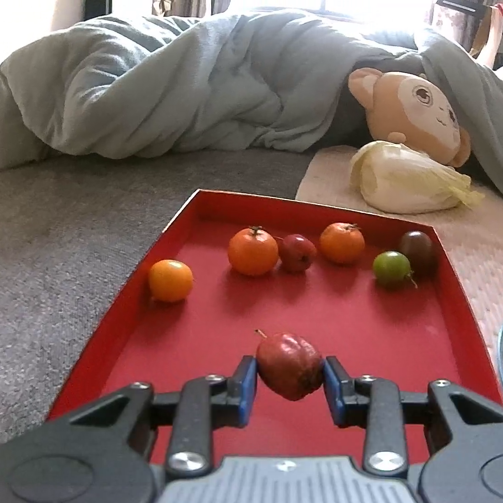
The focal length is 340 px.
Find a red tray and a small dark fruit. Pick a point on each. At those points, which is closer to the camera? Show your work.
Red tray: pixel (413, 337), depth ≈ 24.2 cm
Small dark fruit: pixel (288, 363), depth ≈ 13.8 cm
Depths: 13.8 < 24.2
Closer to the camera: small dark fruit
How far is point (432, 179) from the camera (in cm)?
37.3
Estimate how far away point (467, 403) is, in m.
0.08
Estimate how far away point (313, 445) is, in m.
0.17
